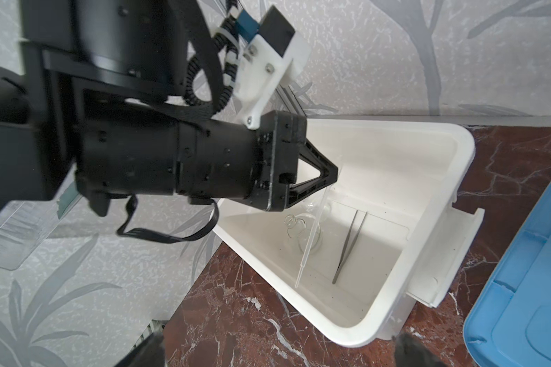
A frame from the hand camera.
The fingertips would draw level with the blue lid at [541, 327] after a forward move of 11 centimeters.
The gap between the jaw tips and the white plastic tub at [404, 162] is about 30 centimeters.
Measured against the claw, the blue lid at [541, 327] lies right.
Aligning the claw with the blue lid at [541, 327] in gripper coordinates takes 29 centimeters to the right and 13 centimeters down.
